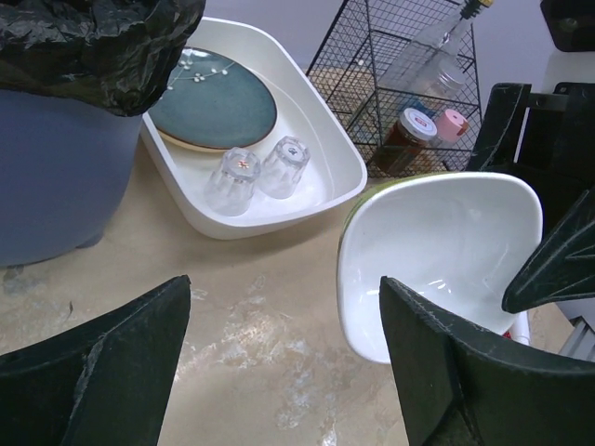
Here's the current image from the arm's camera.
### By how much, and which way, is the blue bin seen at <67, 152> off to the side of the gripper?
left 13.9 centimetres

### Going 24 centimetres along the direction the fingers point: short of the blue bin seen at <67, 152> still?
no

